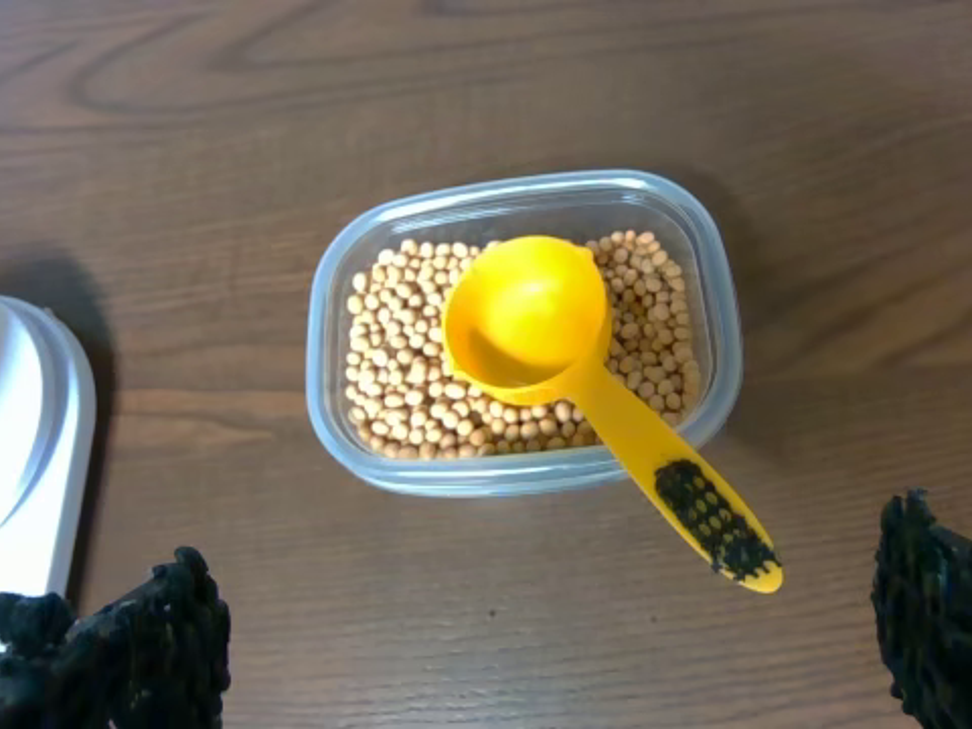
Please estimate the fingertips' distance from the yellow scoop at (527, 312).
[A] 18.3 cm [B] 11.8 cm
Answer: A
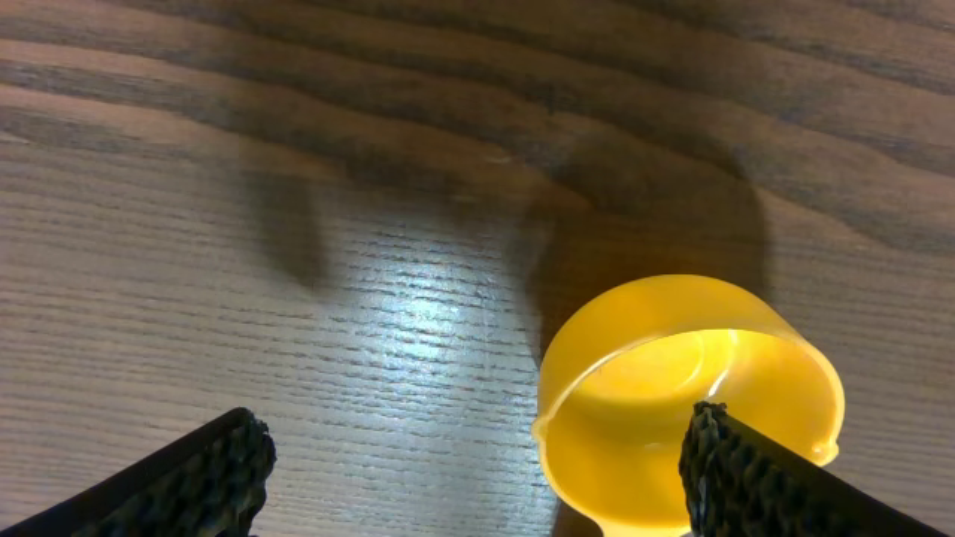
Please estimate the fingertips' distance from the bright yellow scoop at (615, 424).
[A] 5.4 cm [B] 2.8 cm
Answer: A
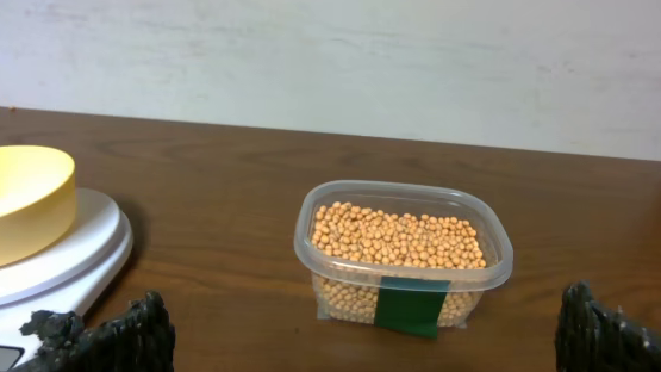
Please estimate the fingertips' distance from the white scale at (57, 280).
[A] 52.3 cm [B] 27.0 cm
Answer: B
